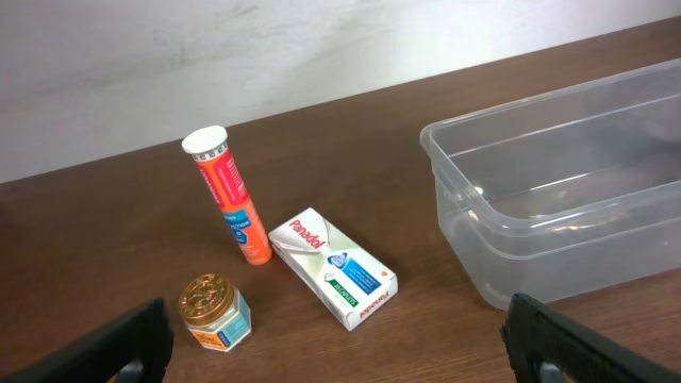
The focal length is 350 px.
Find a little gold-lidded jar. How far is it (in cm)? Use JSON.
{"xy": [214, 307], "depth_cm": 24.1}
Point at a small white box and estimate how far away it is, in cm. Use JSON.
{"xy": [351, 281], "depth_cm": 26.7}
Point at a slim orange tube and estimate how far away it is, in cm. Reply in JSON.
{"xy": [204, 144], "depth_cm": 25.5}
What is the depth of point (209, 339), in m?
0.253
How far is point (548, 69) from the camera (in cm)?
55.4
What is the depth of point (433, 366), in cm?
23.1
